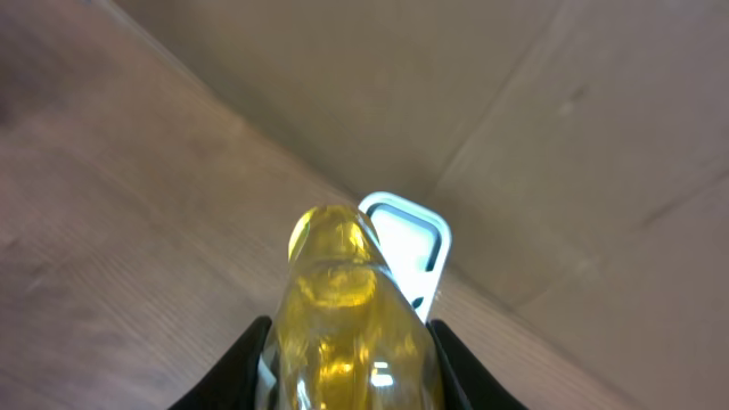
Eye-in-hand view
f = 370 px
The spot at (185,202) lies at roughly 385 mm from the camera.
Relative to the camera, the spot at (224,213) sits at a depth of 389 mm.
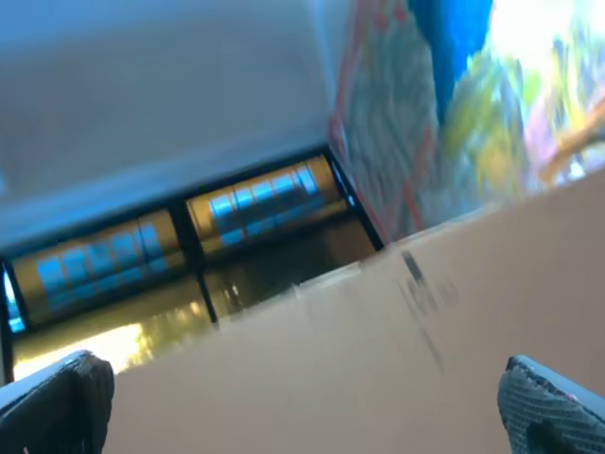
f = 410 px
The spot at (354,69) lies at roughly 2653 mm from the camera.
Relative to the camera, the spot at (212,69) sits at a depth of 2406 mm.
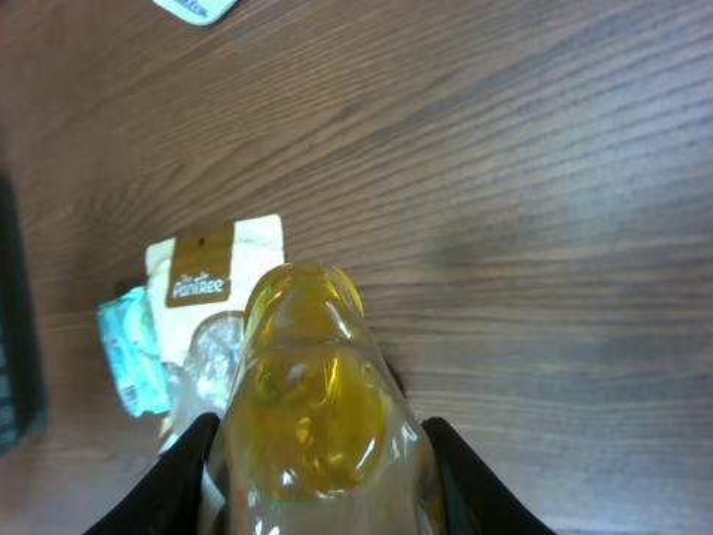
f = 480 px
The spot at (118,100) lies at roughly 467 mm from the camera.
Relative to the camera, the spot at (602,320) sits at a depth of 275 mm.
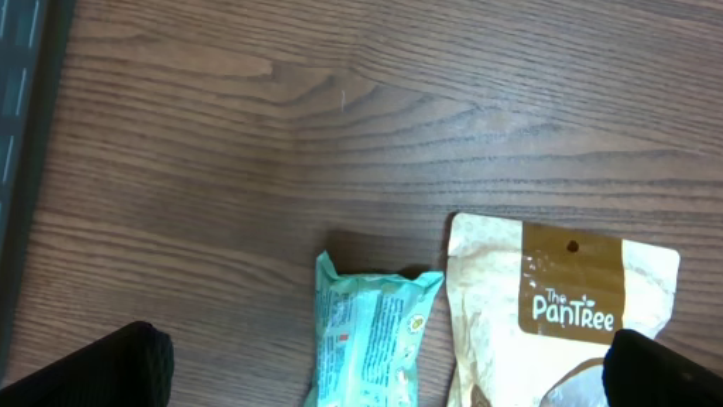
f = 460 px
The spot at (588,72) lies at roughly 282 mm from the camera.
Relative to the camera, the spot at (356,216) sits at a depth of 295 mm.
